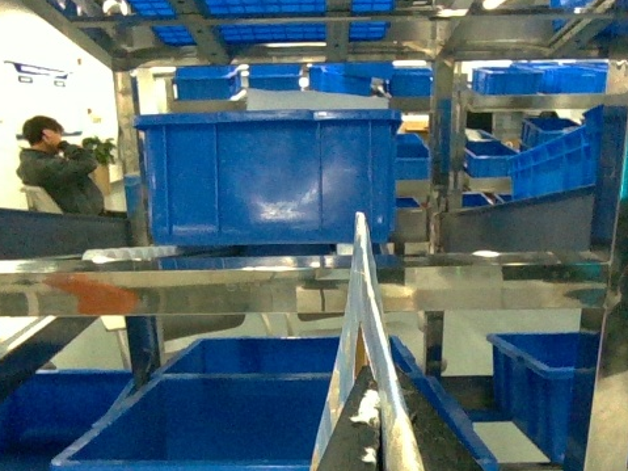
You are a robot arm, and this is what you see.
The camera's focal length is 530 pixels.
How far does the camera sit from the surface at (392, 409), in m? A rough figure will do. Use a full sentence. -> The distance between the lens and the surface at (392, 409) is 0.08 meters.
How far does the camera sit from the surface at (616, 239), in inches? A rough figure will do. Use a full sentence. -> The surface at (616, 239) lies at roughly 15 inches from the camera.
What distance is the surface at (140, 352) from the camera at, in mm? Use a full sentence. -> The surface at (140, 352) lies at roughly 1168 millimeters from the camera.
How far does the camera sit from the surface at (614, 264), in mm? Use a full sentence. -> From the viewpoint of this photo, the surface at (614, 264) is 393 millimeters away.
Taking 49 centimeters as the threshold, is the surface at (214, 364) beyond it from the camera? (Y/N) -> Y.
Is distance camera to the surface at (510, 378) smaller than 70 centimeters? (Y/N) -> N.
